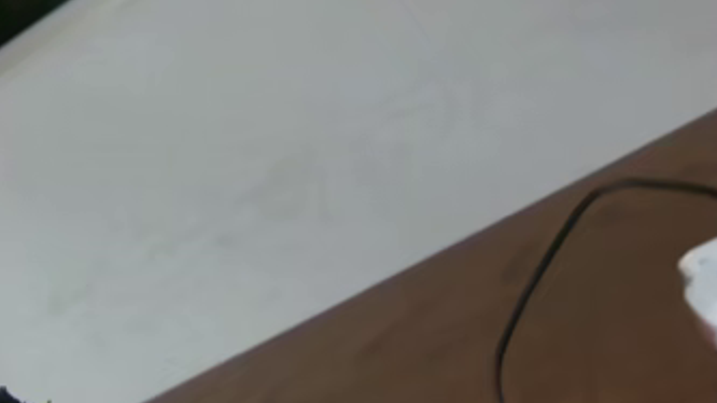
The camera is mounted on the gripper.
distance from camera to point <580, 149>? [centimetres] It's about 62.5 centimetres away.
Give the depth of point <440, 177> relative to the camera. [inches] It's 25.1 inches away.
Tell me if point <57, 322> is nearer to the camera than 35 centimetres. No.
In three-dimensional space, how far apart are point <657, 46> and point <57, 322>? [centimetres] Just about 62.7 centimetres.
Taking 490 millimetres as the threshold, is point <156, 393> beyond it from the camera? Yes.
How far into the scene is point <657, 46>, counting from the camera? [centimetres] About 58.9 centimetres.
